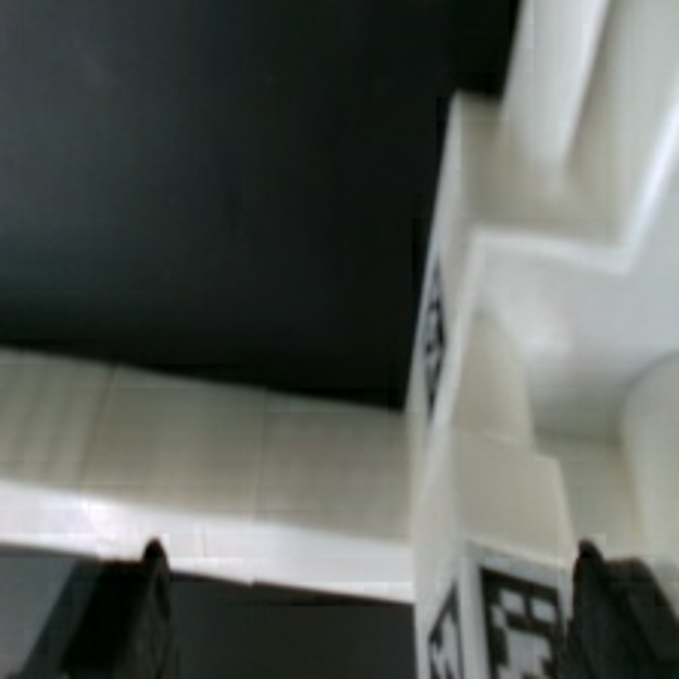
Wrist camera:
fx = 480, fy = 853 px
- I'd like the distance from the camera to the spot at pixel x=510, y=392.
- 0.140 meters.
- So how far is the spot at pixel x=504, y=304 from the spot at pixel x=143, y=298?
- 0.112 meters.
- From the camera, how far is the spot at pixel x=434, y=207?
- 0.135 meters.
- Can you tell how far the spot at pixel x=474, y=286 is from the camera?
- 0.108 meters.
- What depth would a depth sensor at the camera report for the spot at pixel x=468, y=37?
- 0.116 meters.
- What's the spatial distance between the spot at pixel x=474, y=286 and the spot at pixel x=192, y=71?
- 0.076 meters.
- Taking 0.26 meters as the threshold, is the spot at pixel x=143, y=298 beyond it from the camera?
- No.
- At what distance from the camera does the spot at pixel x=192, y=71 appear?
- 0.122 meters.
